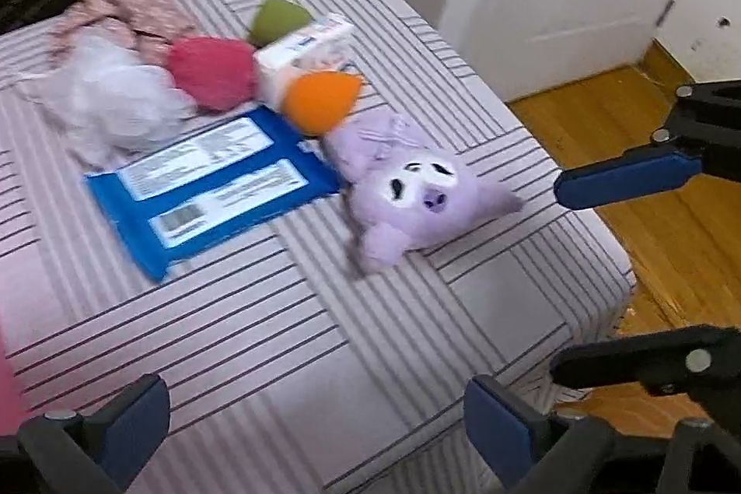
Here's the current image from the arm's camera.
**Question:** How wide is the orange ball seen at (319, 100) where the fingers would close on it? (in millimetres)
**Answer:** about 47 millimetres

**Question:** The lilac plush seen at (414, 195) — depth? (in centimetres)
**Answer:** about 32.5 centimetres

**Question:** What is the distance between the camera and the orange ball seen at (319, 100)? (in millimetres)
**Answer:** about 356 millimetres

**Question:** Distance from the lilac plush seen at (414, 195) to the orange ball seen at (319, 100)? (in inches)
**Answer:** about 3.5 inches

